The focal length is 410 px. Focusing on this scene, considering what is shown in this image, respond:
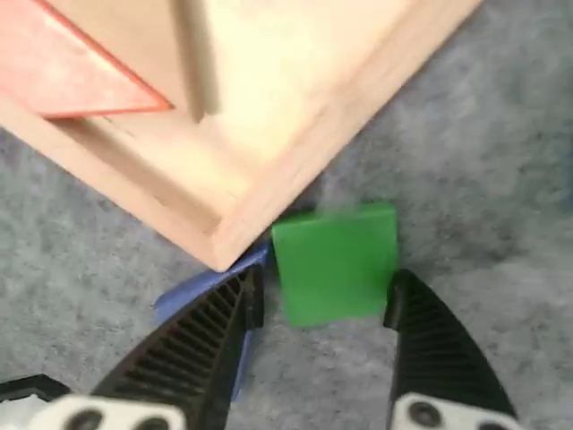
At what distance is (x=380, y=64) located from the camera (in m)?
0.097

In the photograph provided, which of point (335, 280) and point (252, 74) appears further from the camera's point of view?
point (335, 280)

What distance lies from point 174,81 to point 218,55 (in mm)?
13

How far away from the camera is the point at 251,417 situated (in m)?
0.173

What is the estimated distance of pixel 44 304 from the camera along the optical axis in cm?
15.0

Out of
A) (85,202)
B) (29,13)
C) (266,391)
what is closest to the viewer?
(29,13)

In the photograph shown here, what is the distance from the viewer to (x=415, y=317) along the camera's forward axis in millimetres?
103

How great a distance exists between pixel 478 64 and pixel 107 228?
11.7 centimetres

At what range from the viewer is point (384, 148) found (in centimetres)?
11.2

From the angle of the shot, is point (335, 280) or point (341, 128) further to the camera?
point (335, 280)

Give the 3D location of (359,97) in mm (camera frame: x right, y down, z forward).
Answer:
(19, -28, 101)

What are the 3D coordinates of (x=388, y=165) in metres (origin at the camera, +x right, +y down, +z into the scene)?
(0.030, -0.013, 0.115)

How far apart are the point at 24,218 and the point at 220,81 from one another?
0.262 ft

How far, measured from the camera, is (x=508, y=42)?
9.8 centimetres

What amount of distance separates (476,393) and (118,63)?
0.109 metres

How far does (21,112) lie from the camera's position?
0.108 m

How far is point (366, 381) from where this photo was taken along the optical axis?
0.515 ft
